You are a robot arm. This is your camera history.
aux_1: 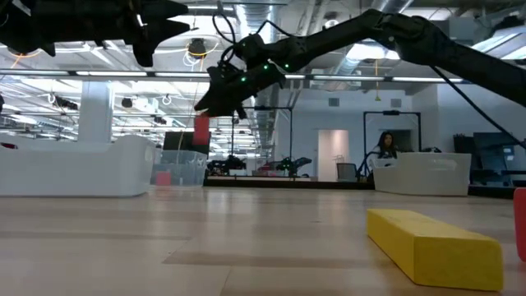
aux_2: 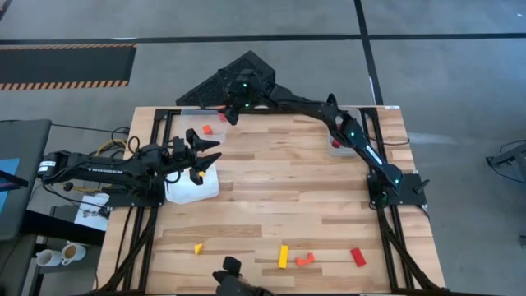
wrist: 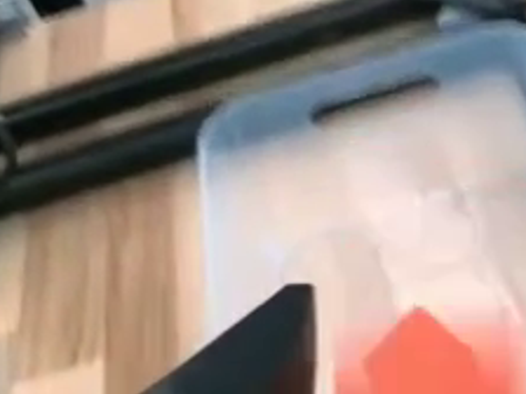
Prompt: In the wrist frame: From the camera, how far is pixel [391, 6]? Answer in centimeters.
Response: 38.8 centimeters

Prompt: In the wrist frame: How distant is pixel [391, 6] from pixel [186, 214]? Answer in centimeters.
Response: 14.9 centimeters

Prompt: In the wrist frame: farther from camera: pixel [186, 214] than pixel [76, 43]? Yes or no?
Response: no

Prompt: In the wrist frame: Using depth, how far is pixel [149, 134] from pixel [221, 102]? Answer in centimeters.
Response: 4.1 centimeters

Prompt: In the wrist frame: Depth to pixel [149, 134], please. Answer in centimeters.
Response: 40.5 centimeters

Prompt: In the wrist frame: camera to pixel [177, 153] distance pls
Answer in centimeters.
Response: 40.3 centimeters

